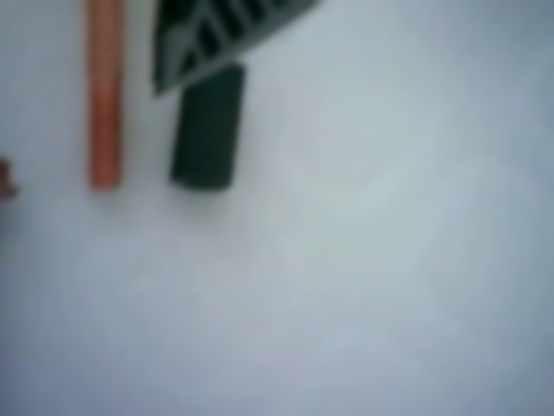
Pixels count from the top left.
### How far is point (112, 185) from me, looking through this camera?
23.8 cm.

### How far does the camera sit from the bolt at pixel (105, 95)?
23.2 cm.

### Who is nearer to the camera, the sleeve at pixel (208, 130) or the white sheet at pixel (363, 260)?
The sleeve.

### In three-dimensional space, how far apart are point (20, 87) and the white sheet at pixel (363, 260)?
25.1 cm.

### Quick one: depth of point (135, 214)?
25.9 cm.

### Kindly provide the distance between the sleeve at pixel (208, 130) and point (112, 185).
7.0 cm.

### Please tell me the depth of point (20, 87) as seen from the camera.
25.5 cm.

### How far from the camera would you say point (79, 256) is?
26.3 cm.

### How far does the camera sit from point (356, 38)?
24.3 cm.

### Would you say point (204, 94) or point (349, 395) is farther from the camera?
Point (349, 395).

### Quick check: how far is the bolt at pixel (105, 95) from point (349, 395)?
24.4 cm.

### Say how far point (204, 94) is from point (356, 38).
10.1 cm.

